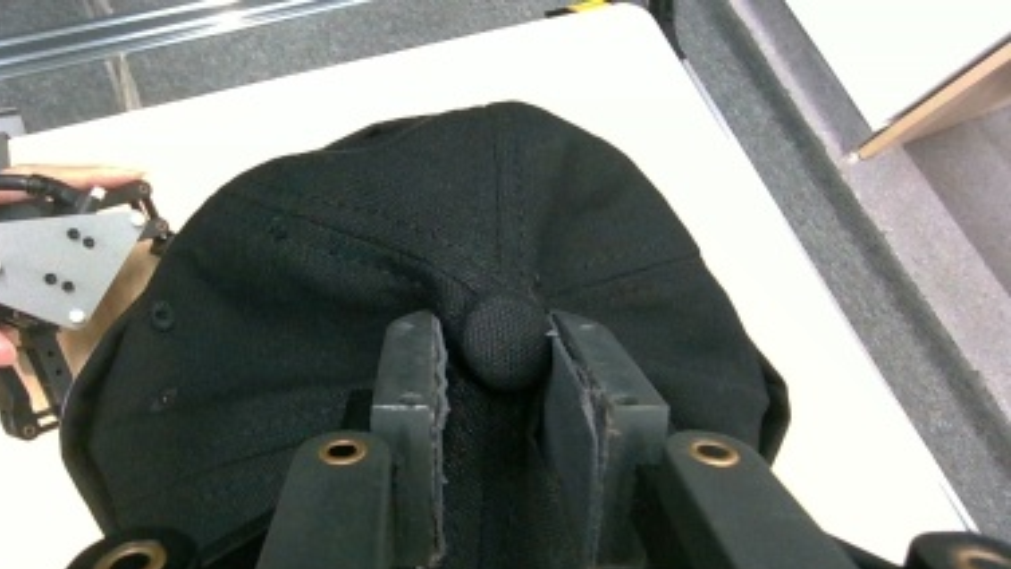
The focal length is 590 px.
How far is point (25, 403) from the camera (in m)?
0.281
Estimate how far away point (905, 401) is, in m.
1.128
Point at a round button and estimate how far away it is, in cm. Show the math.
Location: (505, 342)
Edge pixels: (502, 293), (502, 390)
Span in the image = 390 − 293 = 97 px
Actual span ≈ 1.7 cm
Depth = focal length × actual span / span in the image = 590 × 1.7 / 97 = 10.3 cm
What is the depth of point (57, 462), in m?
0.328
